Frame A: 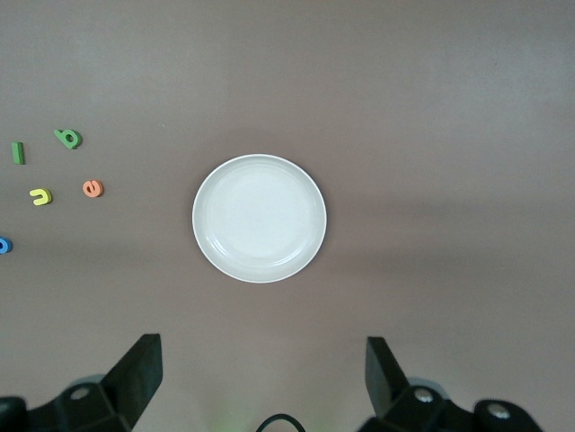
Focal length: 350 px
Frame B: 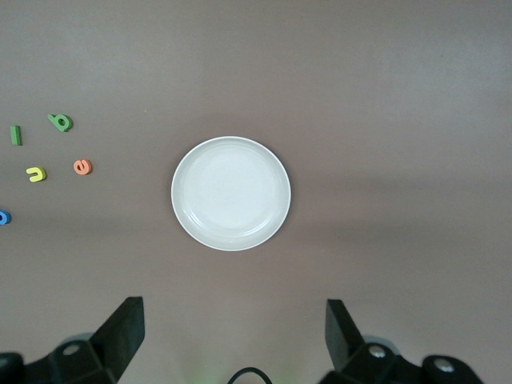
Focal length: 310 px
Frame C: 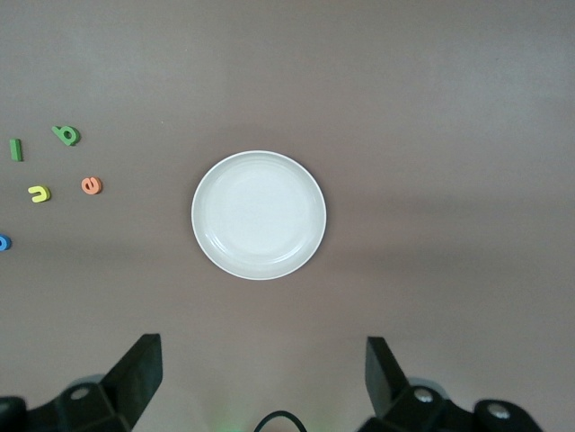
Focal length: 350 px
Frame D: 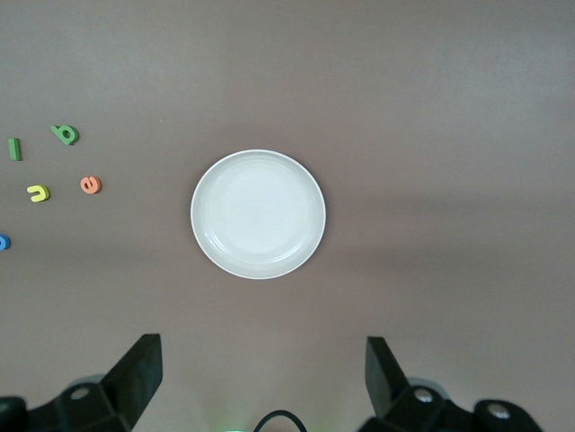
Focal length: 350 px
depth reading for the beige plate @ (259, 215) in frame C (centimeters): 54
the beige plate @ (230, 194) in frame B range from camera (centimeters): 54
